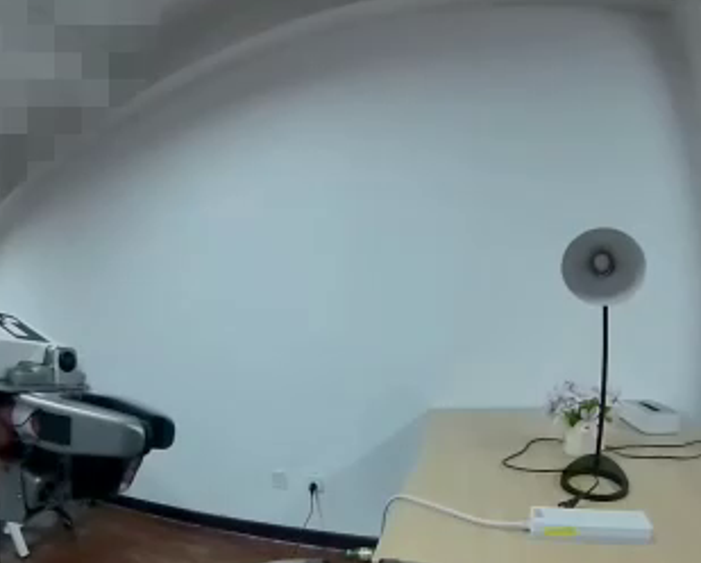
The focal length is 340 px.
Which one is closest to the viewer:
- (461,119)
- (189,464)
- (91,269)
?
(461,119)

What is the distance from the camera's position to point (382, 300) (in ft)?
4.488

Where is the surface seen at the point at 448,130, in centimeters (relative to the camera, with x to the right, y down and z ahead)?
(37.5, -60.8, 137.1)

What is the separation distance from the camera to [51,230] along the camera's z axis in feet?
6.879

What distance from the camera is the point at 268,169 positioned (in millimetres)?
1593

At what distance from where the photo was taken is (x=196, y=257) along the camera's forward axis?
1.665 m

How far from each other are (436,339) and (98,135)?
2.433 meters

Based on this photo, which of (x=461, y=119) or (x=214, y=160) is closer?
(x=461, y=119)

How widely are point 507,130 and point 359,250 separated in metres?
0.744

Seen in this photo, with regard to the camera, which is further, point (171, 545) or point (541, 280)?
point (171, 545)

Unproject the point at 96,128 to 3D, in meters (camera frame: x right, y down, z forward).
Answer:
(-1.642, -1.130, 2.045)

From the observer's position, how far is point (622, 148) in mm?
1149

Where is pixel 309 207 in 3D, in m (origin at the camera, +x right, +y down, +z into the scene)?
(-0.171, -0.316, 1.509)

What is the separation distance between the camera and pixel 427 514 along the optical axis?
48.1 cm

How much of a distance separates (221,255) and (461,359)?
1177 millimetres

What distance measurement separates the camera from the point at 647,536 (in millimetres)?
315

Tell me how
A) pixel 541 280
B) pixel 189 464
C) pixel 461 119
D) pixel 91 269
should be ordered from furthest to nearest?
1. pixel 91 269
2. pixel 189 464
3. pixel 461 119
4. pixel 541 280

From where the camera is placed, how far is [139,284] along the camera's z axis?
5.800 ft

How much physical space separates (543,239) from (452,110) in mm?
620

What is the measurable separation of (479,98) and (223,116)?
3.879 feet

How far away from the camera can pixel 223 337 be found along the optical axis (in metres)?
1.577

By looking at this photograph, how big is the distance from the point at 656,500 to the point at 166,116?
2509 millimetres

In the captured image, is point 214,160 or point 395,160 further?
point 214,160
